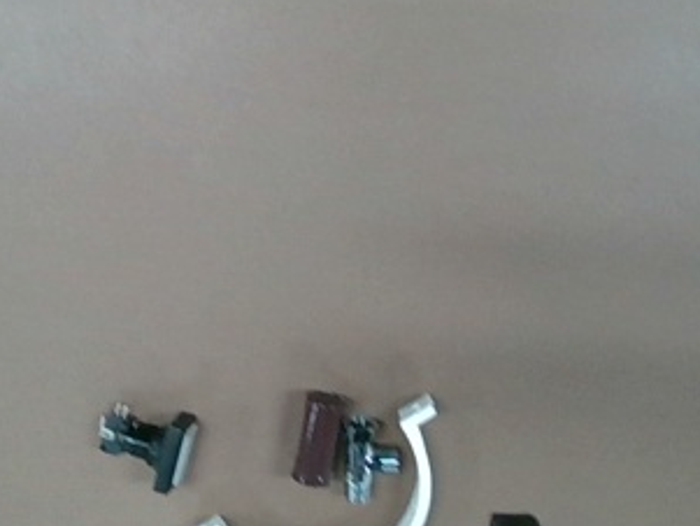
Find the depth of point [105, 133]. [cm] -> It's 60.5 cm away.
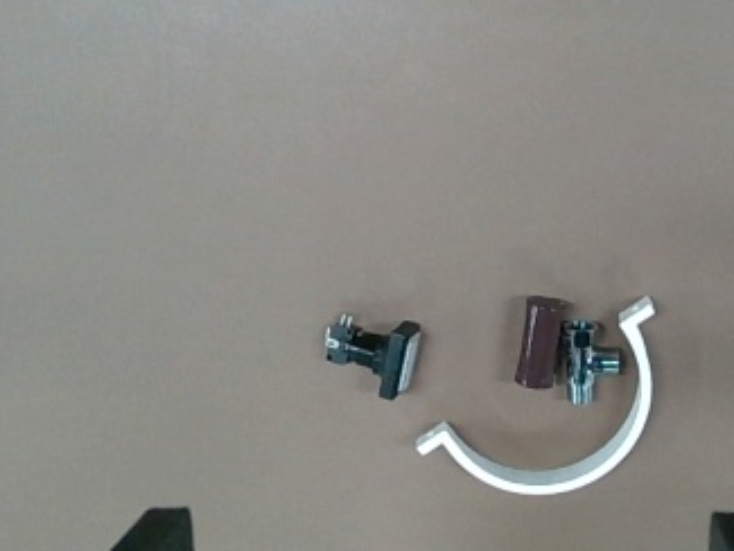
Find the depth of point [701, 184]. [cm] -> It's 58.3 cm away.
